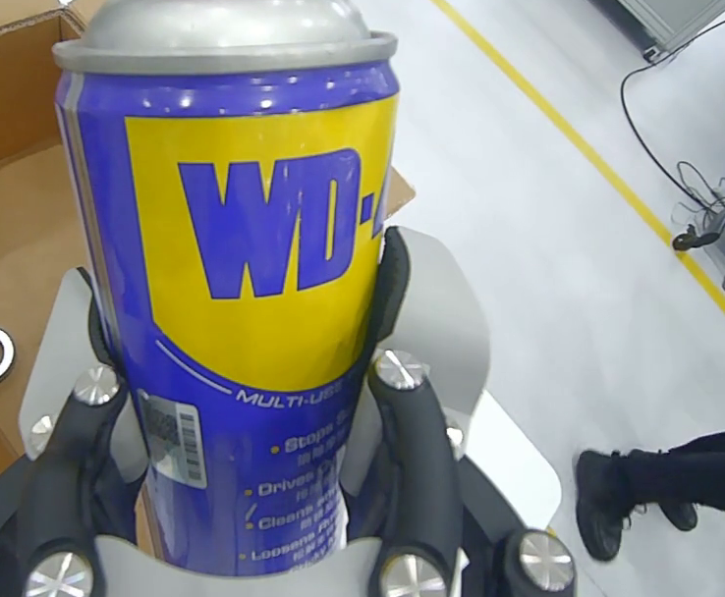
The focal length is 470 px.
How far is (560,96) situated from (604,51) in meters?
0.681

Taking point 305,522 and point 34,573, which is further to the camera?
point 305,522

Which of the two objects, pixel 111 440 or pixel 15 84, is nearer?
pixel 111 440

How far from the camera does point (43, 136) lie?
0.419 metres

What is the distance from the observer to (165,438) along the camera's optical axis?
0.311 ft

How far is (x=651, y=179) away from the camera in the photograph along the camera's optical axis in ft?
7.406

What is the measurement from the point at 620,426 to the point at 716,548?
477mm

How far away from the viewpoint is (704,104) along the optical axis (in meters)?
2.880

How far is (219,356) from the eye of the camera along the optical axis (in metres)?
0.084

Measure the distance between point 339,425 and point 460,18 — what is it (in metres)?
2.394

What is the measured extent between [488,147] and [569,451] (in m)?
1.055

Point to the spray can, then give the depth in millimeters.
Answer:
[225,181], 68 millimeters

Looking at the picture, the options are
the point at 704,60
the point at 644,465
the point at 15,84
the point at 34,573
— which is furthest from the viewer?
the point at 704,60

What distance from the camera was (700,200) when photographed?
237.5cm

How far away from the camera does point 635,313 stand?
1.835 metres

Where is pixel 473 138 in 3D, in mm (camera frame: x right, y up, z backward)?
(400, 591, -1792)

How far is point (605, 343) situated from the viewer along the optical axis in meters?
1.697

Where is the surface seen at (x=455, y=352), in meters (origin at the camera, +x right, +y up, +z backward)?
(0.017, -0.010, -0.094)
